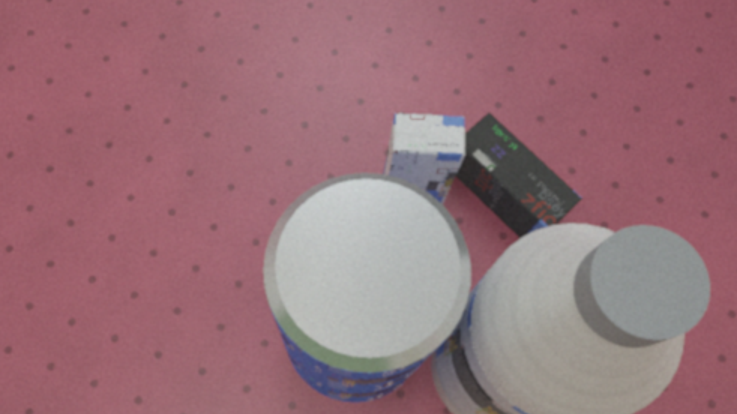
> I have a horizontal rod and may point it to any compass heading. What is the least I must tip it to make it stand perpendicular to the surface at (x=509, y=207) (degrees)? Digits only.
0
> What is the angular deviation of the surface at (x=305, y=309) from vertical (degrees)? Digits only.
90
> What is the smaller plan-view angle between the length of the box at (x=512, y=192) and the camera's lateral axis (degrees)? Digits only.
47
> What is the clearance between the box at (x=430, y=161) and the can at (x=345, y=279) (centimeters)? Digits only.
3
